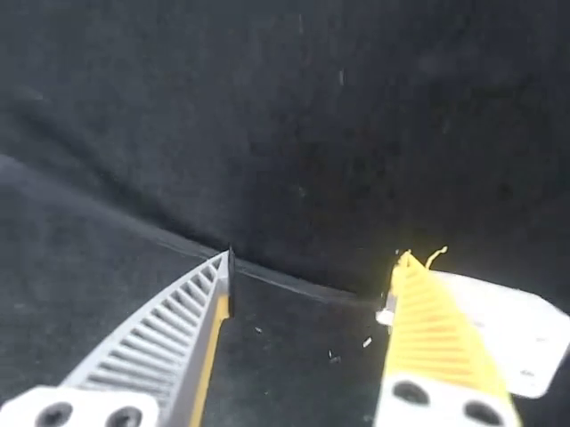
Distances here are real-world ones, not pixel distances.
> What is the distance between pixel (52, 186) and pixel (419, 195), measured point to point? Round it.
~11 cm
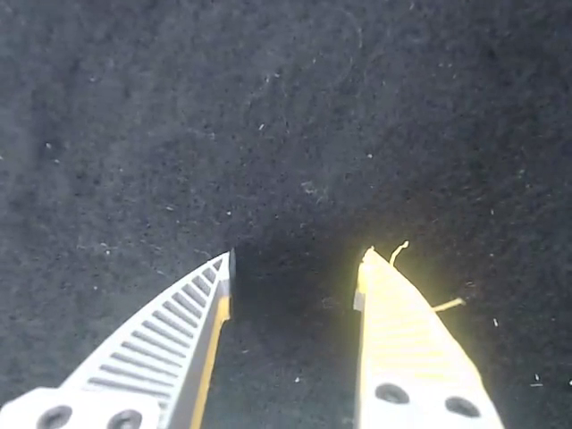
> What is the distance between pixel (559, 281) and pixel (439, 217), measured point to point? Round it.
~4 cm
